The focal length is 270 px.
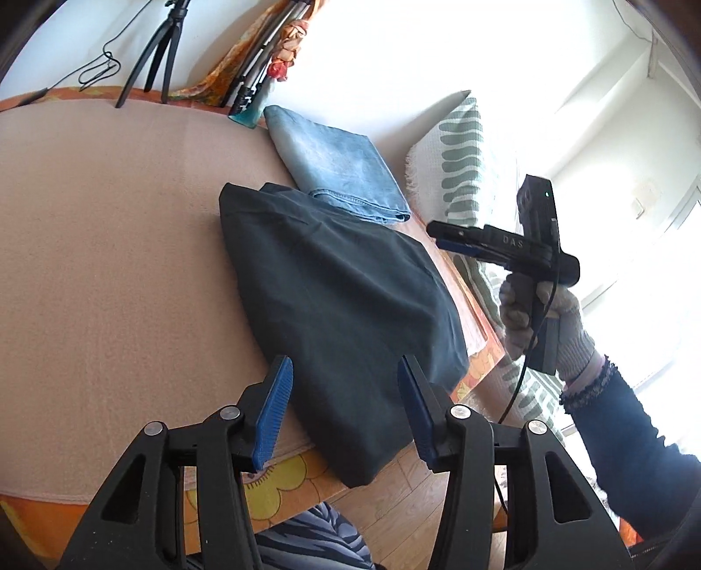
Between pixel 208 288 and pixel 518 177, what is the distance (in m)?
1.227

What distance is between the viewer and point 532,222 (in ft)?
0.758

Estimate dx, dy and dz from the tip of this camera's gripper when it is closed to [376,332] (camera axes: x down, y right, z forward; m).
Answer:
(-0.002, 0.025, 0.106)

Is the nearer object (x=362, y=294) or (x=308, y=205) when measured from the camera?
(x=362, y=294)

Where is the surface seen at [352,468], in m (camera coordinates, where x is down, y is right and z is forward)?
(0.118, 0.003, 0.159)

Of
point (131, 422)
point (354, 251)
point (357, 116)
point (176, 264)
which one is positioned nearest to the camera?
point (131, 422)

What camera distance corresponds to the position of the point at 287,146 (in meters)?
0.382

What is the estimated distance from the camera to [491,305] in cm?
59.0

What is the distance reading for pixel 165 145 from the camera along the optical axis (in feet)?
0.853

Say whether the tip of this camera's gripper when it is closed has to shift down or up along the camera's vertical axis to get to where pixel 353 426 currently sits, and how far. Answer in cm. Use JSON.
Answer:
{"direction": "down", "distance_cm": 5.4}

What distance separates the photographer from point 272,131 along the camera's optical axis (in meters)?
0.396

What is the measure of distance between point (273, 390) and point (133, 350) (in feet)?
0.466

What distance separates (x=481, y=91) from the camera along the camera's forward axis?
588 millimetres

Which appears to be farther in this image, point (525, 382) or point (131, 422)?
point (525, 382)

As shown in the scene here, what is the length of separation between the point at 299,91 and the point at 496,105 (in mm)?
671

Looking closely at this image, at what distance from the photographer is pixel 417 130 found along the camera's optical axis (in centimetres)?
68.2

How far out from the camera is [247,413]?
3.04 inches

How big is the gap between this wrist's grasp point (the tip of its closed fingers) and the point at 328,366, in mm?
64

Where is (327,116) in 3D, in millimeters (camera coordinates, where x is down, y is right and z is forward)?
(-413, -47, 542)

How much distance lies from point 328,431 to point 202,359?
0.110 metres

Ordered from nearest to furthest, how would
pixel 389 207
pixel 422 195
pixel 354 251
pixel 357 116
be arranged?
1. pixel 354 251
2. pixel 389 207
3. pixel 357 116
4. pixel 422 195

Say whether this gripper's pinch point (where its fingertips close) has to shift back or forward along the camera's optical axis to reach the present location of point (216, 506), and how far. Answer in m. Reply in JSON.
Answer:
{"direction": "back", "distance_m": 0.088}

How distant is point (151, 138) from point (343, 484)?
44.5 centimetres

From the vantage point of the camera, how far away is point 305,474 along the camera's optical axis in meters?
0.165

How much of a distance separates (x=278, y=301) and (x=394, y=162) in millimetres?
715

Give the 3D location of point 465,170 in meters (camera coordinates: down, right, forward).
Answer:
(-0.341, 0.324, 0.653)

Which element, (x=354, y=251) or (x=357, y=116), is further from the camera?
(x=357, y=116)
